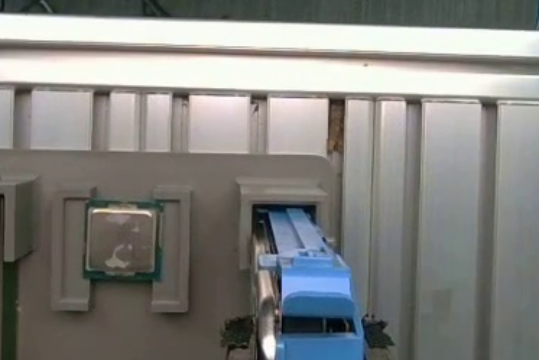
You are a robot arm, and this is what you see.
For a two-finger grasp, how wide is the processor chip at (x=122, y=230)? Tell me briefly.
About 0.034 meters.
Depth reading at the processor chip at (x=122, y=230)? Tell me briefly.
About 0.267 meters.
